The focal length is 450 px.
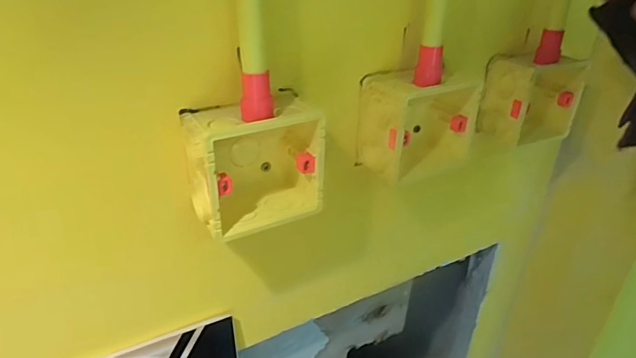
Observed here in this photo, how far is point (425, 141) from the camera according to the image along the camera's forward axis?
43.4cm

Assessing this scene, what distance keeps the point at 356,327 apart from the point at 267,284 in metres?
0.210

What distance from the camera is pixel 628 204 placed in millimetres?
514

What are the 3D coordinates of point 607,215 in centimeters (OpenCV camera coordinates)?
(34.6, 4.4, 53.9)

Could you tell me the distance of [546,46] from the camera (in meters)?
0.429

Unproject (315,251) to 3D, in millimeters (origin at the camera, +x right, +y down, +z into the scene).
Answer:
(-2, 70, 438)

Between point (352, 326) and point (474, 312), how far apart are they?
204 millimetres

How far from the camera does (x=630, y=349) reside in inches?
57.89

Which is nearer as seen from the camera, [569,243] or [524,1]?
[524,1]

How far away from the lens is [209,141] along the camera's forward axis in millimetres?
273

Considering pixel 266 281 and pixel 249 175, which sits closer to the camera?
pixel 249 175

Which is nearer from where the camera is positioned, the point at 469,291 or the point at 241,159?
the point at 241,159

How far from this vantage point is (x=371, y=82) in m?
0.372

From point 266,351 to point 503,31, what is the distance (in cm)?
41.5

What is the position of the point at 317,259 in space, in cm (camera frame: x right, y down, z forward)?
(-0.1, 7.9, 44.1)

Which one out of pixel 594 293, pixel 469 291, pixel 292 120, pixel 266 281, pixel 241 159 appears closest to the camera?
pixel 292 120

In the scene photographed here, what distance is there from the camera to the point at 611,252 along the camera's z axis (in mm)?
544

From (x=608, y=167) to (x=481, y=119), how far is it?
0.183m

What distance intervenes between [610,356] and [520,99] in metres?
1.498

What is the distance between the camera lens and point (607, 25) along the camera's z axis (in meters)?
0.370

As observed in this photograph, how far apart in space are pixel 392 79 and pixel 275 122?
126mm

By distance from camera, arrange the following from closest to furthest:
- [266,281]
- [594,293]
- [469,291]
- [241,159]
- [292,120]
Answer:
[292,120]
[241,159]
[266,281]
[594,293]
[469,291]

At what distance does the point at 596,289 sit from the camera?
1.873 feet
